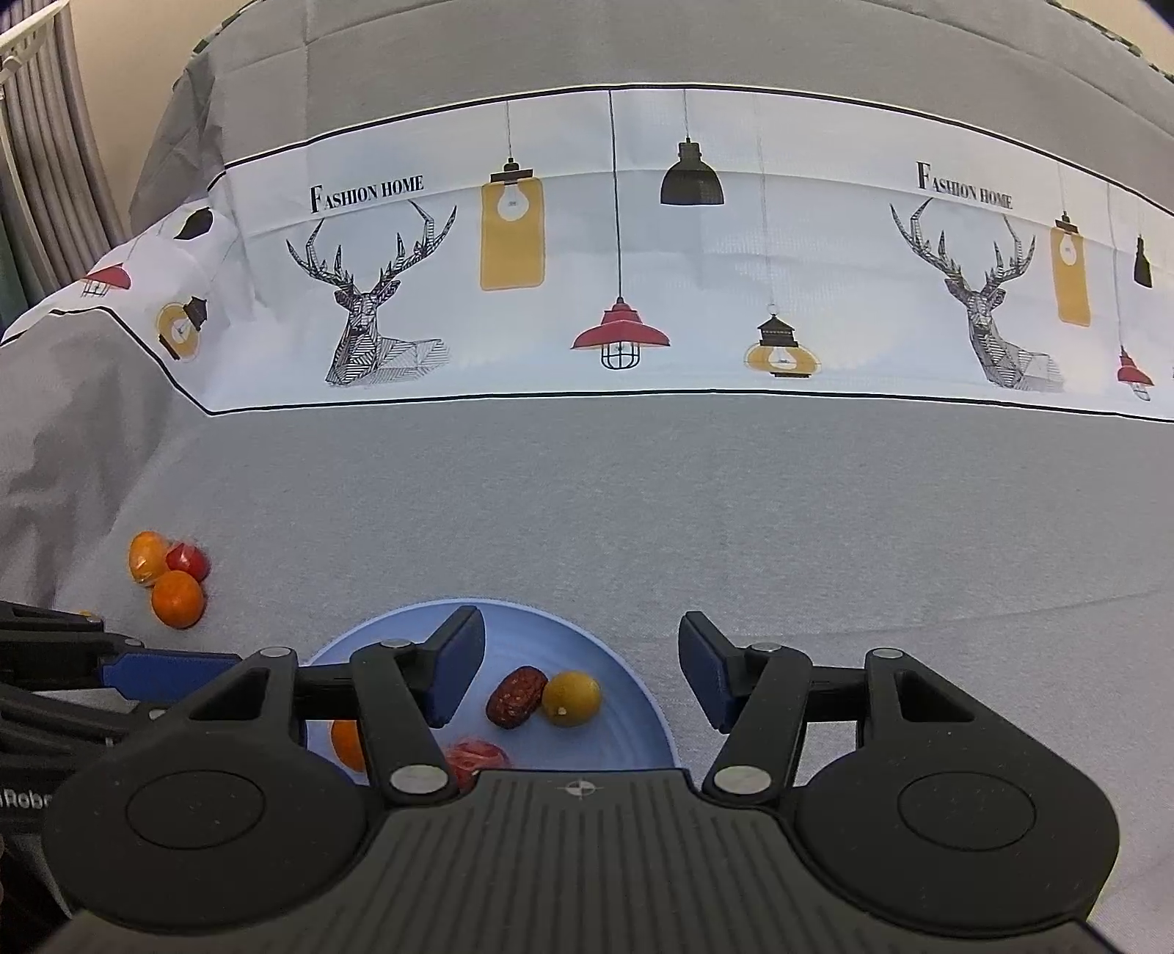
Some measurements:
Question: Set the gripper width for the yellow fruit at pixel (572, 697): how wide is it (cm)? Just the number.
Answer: 2.6

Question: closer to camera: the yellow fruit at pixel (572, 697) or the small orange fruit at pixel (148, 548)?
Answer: yellow fruit

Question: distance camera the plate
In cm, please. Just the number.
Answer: 22.3

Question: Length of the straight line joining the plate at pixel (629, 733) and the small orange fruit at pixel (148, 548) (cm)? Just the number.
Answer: 34.7

